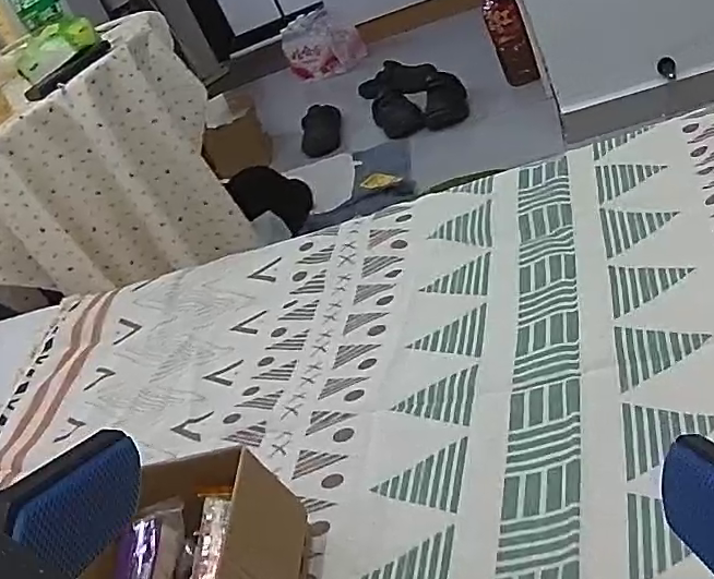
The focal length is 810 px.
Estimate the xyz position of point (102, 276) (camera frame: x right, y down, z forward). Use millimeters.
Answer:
(-375, -16, 1159)

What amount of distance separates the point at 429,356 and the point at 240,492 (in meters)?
0.242

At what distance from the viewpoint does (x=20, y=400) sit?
3.045ft

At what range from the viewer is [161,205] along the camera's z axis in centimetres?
119.5

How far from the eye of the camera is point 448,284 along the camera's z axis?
753 millimetres

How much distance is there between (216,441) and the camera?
697 millimetres

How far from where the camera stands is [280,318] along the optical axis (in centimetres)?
84.6

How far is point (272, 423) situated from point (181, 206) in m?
0.619

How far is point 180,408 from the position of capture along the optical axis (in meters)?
0.771

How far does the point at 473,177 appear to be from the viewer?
1.839m

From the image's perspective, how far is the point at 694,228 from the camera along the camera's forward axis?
63.9 cm

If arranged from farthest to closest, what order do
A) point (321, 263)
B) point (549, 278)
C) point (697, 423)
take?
point (321, 263) > point (549, 278) > point (697, 423)

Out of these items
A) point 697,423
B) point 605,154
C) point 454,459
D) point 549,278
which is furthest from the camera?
point 605,154

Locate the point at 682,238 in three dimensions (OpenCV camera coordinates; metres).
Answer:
(0.270, -0.041, 0.637)

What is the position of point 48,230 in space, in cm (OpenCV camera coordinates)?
(-44.4, -8.0, 111.2)

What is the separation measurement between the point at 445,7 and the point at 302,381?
2.399 m

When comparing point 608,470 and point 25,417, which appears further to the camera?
point 25,417

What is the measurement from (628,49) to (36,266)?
4.290ft

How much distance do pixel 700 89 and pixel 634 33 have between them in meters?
0.193

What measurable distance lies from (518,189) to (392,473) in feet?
1.188

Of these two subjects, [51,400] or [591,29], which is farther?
[591,29]

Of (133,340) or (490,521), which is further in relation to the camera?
(133,340)

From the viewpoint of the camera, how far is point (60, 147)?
1094 mm
